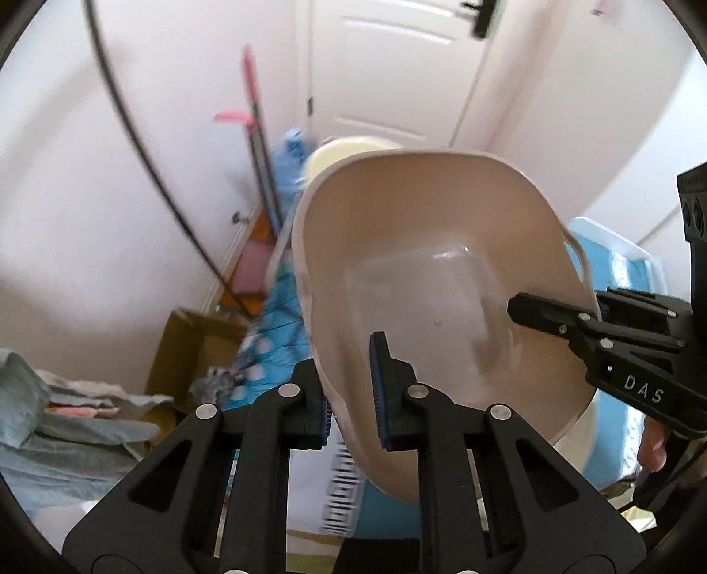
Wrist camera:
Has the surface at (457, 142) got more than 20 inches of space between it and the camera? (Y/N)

Y.

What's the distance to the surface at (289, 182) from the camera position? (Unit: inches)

About 30.0 inches.

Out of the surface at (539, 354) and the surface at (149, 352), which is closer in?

The surface at (539, 354).

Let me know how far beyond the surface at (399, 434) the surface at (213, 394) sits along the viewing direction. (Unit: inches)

About 27.2 inches.

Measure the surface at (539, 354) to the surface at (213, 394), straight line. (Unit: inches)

About 36.2 inches.

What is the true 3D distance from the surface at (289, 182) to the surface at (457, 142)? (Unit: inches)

About 34.4 inches.

